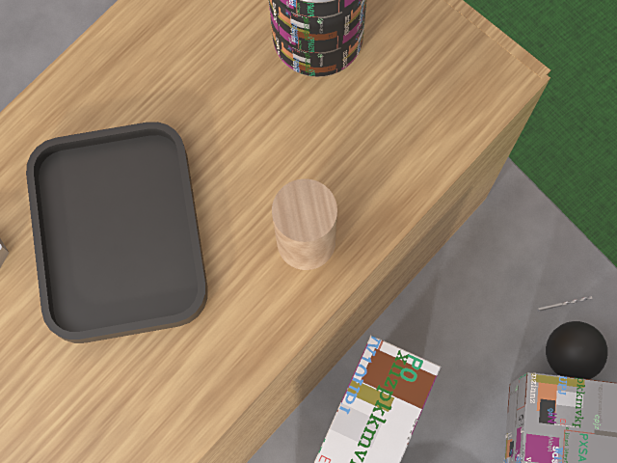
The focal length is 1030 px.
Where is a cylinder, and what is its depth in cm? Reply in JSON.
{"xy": [305, 223], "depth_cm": 63.8}
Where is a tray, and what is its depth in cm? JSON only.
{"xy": [116, 232], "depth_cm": 71.6}
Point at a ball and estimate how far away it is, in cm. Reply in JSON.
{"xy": [576, 350], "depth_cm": 94.4}
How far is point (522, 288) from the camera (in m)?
1.016
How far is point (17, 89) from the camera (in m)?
1.076
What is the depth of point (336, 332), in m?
0.802
